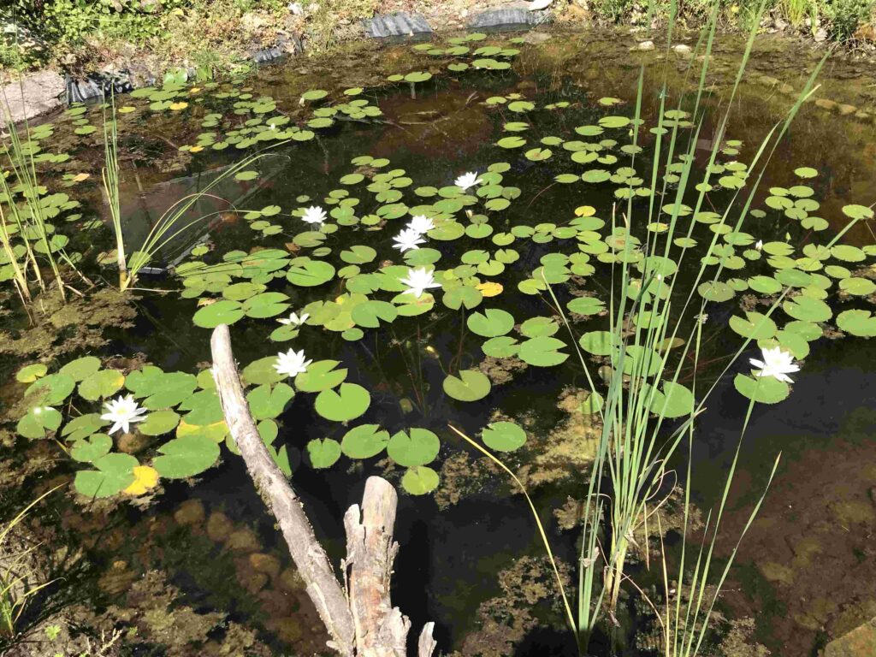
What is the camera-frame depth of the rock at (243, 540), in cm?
179.9
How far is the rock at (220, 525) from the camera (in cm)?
183.6
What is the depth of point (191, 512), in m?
1.874
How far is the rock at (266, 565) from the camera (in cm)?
173.7
